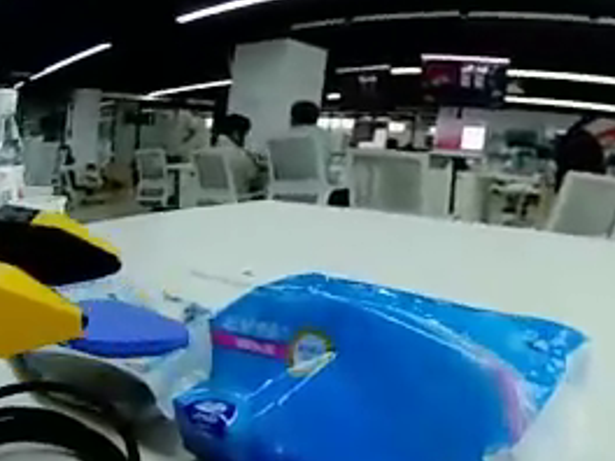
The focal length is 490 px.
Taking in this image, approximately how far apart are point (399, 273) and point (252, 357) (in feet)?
1.189

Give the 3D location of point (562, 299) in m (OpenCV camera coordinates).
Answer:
(0.235, 0.063, 0.410)

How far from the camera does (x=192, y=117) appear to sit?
5.130 m

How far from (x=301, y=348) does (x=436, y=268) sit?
403mm

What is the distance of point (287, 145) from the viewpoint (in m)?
3.245

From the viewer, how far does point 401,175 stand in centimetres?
296.8

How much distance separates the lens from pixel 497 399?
13.3 centimetres

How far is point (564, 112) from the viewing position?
408.0cm

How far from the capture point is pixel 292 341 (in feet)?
0.555

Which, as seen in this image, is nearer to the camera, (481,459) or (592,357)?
(481,459)

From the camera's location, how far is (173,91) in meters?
5.187

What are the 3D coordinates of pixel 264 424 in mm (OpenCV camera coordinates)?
(-17, 61, 152)

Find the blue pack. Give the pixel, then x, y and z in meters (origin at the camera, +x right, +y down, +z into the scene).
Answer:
(378, 387), at (0.021, 0.049, 0.147)

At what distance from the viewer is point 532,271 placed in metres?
0.539

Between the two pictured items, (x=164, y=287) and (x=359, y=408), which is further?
(x=164, y=287)

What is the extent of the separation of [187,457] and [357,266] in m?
0.379

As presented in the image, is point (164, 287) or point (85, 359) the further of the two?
point (164, 287)

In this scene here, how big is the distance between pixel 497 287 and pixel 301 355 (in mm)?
347
